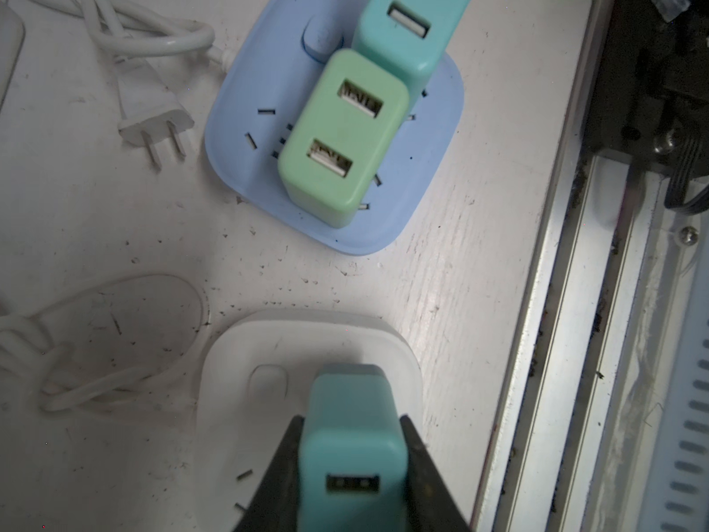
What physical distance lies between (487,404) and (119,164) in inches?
8.98

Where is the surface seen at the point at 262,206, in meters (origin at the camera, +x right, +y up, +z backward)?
(-0.040, 0.024, -0.127)

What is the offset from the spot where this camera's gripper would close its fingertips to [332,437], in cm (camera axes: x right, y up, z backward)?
(-0.3, 1.0, 2.3)

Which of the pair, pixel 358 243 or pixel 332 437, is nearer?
pixel 332 437

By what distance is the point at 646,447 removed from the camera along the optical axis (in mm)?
171

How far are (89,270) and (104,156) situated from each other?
0.055 metres

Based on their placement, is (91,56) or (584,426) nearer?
(91,56)

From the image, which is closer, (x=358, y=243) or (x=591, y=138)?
(x=358, y=243)

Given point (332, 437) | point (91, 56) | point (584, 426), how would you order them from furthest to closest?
point (584, 426), point (91, 56), point (332, 437)

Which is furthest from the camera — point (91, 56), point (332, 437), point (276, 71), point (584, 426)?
point (584, 426)

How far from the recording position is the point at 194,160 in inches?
5.99

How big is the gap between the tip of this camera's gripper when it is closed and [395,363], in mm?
42

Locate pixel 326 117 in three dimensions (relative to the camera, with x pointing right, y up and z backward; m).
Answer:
(-0.008, 0.039, -0.082)

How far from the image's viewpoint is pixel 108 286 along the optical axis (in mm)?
151

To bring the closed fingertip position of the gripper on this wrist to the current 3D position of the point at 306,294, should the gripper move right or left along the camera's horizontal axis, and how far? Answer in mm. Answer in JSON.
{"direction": "left", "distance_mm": 23}

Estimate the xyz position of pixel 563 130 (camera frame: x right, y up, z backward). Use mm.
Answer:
(116, 71, -166)

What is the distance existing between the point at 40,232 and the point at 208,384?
0.118 metres

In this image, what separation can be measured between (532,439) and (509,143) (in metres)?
0.153

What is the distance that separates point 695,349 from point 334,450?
0.220 meters

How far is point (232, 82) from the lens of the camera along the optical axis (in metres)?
0.125

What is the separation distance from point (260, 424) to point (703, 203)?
0.703 ft

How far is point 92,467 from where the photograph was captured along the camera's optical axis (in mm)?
153

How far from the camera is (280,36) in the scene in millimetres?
125

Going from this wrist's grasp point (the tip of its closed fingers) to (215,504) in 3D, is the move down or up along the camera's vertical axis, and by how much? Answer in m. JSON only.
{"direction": "down", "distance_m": 0.045}

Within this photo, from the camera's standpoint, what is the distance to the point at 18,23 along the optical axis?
0.141 metres

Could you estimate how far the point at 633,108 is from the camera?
0.158 m

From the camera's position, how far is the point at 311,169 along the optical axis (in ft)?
0.269
